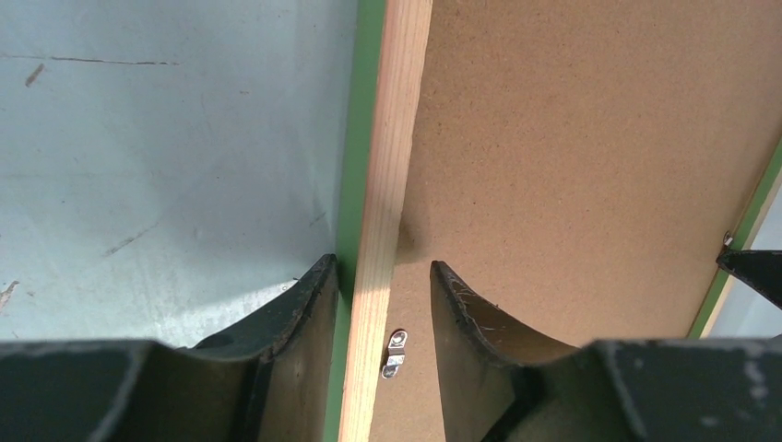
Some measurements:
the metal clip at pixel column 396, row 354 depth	178 mm
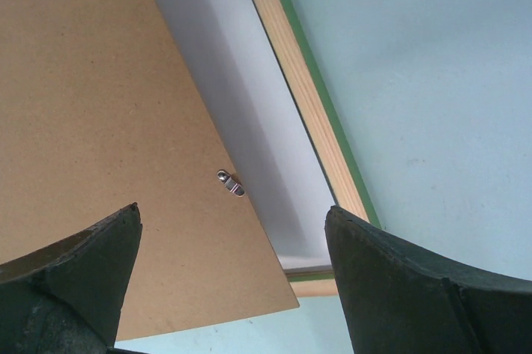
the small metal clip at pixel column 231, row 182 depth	220 mm
